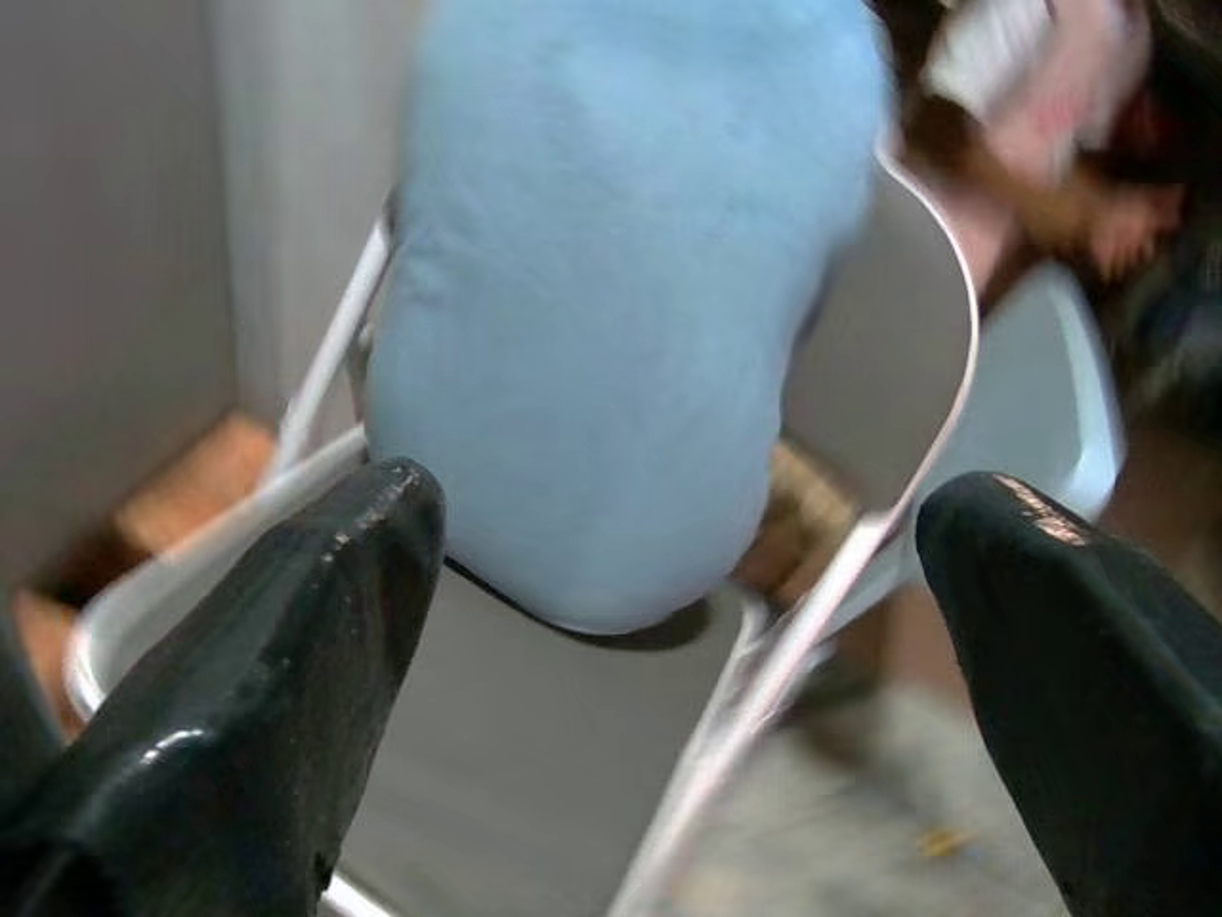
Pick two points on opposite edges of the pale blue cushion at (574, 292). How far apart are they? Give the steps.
Actual size ≈ 25.2 cm
Edge pixels: (393, 263), (797, 329)
Size in the image = √((797 - 393)² + (329 - 263)²) = 409 px
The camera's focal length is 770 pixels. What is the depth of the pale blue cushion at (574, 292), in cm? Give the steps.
Depth = focal length · actual size / size in the image = 770 · 25.2 / 409 = 47.4 cm
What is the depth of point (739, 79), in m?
0.411
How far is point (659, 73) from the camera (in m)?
0.418
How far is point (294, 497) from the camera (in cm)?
59.1
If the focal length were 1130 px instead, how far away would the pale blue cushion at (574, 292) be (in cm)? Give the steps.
Depth = focal length · actual size / size in the image = 1130 · 25.2 / 409 = 69.6 cm
